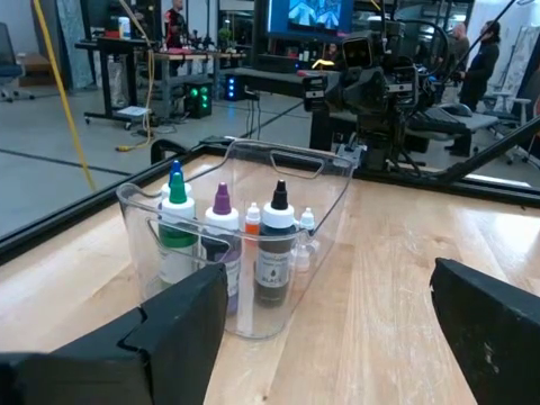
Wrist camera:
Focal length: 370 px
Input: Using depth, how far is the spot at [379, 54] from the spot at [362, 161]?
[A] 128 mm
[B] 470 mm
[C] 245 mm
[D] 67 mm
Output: C
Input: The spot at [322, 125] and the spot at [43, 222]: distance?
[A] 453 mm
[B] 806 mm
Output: B
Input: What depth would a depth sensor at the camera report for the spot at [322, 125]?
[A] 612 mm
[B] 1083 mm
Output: B
